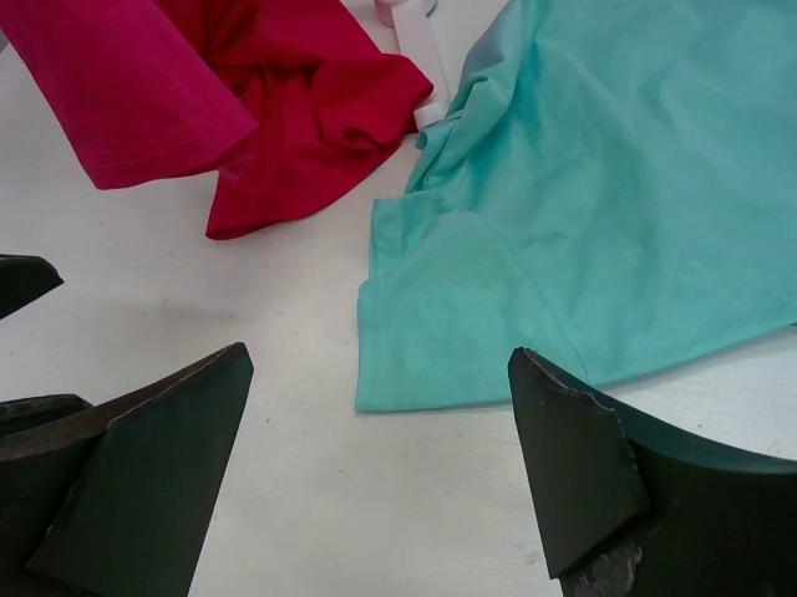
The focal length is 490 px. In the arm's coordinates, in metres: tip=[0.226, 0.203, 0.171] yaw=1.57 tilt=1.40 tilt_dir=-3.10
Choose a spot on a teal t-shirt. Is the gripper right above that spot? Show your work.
Teal t-shirt: pixel (595, 214)
Going straight down, the gripper lands at: (458, 460)
Error right in the image ≈ 0.101 m
Error up in the image ≈ 0.147 m
Image right, in the arm's axes = (cos(yaw), sin(yaw)) = (cos(1.57), sin(1.57)) = (0.001, 1.000)
Image up, in the arm's axes = (-sin(yaw), cos(yaw)) = (-1.000, 0.001)
Move = error right · image right + error up · image up = 0.101 · (0.001, 1.000) + 0.147 · (-1.000, 0.001) = (-0.147, 0.101) m
Target = tip + move = (0.226, 0.203) + (-0.147, 0.101) = (0.079, 0.304) m
Length of the move = √((-0.147)² + 0.101²) = 0.178 m
Lined up (within 0.02 m)? 0.178 ≥ 0.02, so no
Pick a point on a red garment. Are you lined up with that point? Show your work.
Red garment: pixel (142, 108)
Going straight down, the gripper lands at: (458, 460)
Error right in the image ≈ -0.115 m
Error up in the image ≈ 0.133 m
Image right, in the arm's axes = (cos(yaw), sin(yaw)) = (cos(1.57), sin(1.57)) = (0.001, 1.000)
Image up, in the arm's axes = (-sin(yaw), cos(yaw)) = (-1.000, 0.001)
Move = error right · image right + error up · image up = -0.115 · (0.001, 1.000) + 0.133 · (-1.000, 0.001) = (-0.133, -0.115) m
Target = tip + move = (0.226, 0.203) + (-0.133, -0.115) = (0.093, 0.088) m
Length of the move = √((-0.133)² + (-0.115)²) = 0.176 m
Lined up (within 0.02 m)? 0.176 ≥ 0.02, so no
